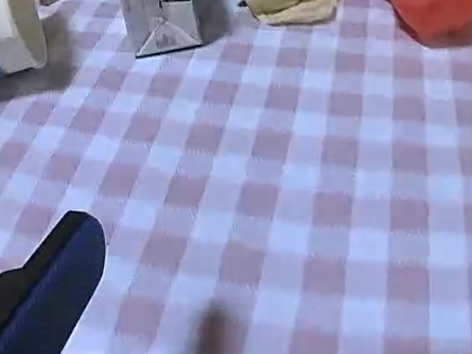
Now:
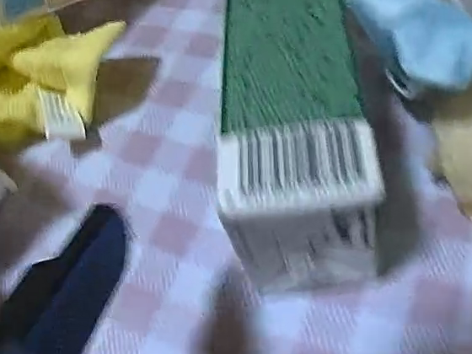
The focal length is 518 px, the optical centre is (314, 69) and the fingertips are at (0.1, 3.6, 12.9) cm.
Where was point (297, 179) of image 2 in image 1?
out of view
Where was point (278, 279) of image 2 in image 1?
[146, 41]
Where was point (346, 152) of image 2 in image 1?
out of view
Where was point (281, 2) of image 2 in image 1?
out of view
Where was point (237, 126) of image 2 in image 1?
out of view
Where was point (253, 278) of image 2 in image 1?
[133, 45]
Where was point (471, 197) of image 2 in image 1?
[257, 4]
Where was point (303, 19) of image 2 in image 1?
out of view
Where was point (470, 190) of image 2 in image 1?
out of view
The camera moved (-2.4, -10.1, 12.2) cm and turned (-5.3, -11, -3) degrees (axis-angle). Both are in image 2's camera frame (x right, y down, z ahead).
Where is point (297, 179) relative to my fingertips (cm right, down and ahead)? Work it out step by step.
Match in image 1: out of view, so can't triangulate
Estimated depth ≈ 11.2 cm
Right of the camera = (x - centre x) × depth / focal length = (297 - 314) × 11.2 / 518 = -0.4 cm
Down from the camera = (y - centre y) × depth / focal length = (179 - 69) × 11.2 / 518 = 2.4 cm
Offset = (right, down, depth) - fingertips = (-0.4, 2.4, 11.2) - (0.1, 3.6, 12.9) = (-0.5, -1.2, -1.7) cm
Between the fingers? maybe
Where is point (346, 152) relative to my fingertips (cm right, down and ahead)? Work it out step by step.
Match in image 1: out of view, so can't triangulate
Estimated depth ≈ 11.5 cm
Right of the camera = (x - centre x) × depth / focal length = (346 - 314) × 11.5 / 518 = 0.7 cm
Down from the camera = (y - centre y) × depth / focal length = (152 - 69) × 11.5 / 518 = 1.8 cm
Offset = (right, down, depth) - fingertips = (0.7, 1.8, 11.5) - (0.1, 3.6, 12.9) = (0.6, -1.8, -1.4) cm
Between the fingers? no
